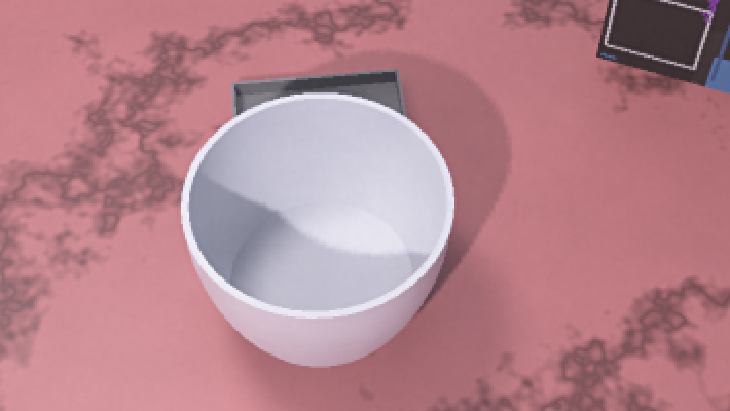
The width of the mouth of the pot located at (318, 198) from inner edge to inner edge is 10.0 centimeters.
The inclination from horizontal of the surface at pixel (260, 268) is 0°.
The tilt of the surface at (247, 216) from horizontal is 70°.
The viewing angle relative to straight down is 34°.
